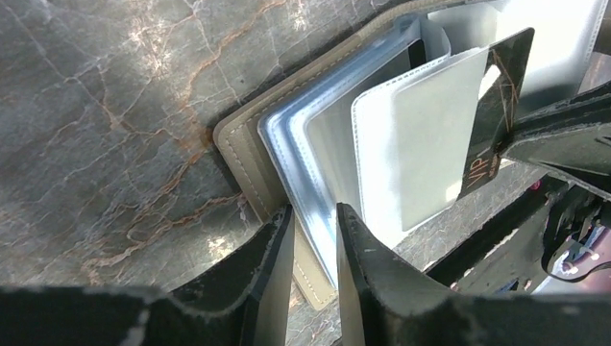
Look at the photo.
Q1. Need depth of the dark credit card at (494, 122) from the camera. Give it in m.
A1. 0.157

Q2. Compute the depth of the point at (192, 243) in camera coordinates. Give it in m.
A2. 0.135

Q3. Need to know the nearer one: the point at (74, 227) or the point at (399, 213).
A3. point at (74, 227)

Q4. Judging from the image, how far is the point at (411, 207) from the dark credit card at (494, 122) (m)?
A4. 0.046

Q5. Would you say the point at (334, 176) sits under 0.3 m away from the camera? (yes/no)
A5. Yes.

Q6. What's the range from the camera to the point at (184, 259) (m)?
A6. 0.136

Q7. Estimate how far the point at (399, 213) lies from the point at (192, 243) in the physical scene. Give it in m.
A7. 0.079

